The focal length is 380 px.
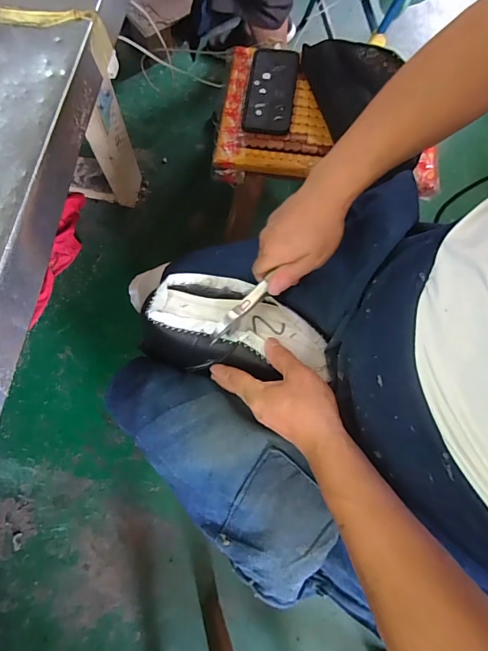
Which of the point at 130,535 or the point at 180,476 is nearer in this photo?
the point at 180,476

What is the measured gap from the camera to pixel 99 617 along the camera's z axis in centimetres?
87.6

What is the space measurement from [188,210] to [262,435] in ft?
2.649

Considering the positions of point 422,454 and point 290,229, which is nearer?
point 422,454

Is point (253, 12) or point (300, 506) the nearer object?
point (300, 506)

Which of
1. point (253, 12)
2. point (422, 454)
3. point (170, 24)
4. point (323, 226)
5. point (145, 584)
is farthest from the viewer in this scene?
point (170, 24)

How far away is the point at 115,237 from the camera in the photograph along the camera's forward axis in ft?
3.374

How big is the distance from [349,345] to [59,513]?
0.856 m

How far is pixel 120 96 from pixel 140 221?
1.507ft

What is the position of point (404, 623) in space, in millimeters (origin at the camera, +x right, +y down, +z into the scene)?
(100, 191, 293)

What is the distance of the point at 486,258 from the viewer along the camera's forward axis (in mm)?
291

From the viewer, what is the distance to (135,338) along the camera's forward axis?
1.014 metres

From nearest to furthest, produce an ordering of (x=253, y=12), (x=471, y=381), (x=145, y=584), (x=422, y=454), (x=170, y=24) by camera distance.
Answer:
(x=471, y=381), (x=422, y=454), (x=253, y=12), (x=145, y=584), (x=170, y=24)

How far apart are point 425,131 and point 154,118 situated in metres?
0.997

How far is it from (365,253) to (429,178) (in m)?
0.271

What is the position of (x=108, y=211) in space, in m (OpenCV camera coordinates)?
(-0.397, -0.337, 1.022)

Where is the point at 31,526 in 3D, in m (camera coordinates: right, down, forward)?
(-0.515, 0.471, 0.903)

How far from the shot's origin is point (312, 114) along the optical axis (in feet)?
2.043

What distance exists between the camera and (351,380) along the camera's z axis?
40.8 cm

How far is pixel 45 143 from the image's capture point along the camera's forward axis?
31.9cm

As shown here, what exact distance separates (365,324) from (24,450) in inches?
35.87

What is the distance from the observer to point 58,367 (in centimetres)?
96.1

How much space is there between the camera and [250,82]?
0.608m
